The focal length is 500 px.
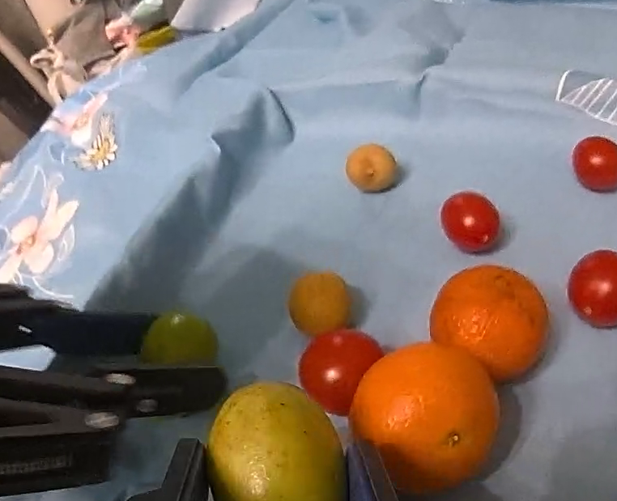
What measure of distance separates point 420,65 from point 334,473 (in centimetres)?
27.3

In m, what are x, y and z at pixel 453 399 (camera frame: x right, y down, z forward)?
(0.040, 0.039, 0.126)

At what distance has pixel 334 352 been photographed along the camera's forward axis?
16.7 cm

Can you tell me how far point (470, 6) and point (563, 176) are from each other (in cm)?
30.3

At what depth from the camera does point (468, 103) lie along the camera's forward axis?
27.7cm

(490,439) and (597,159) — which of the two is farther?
(597,159)

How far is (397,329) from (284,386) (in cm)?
8.9

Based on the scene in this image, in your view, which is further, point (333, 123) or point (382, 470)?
point (333, 123)

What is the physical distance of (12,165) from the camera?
464mm

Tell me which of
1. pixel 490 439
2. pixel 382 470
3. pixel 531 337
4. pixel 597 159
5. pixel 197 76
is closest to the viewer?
pixel 382 470

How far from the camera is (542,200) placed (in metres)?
0.23

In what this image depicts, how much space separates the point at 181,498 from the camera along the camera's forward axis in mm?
86

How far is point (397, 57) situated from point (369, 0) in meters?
0.22

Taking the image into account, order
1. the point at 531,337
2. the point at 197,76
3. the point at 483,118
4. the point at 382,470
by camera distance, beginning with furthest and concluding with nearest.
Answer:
the point at 197,76 > the point at 483,118 > the point at 531,337 > the point at 382,470

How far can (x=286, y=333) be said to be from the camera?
21.1 cm

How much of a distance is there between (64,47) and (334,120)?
0.57 m

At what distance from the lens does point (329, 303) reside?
0.19 metres

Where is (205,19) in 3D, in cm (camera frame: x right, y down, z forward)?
(-13.5, -32.2, 62.4)

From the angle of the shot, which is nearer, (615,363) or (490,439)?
(490,439)

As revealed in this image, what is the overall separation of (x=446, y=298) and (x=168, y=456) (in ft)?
0.39

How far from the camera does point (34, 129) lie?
4.206ft

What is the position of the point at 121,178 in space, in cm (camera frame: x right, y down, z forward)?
(-14.0, -5.8, 35.9)

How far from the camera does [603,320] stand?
6.35 inches
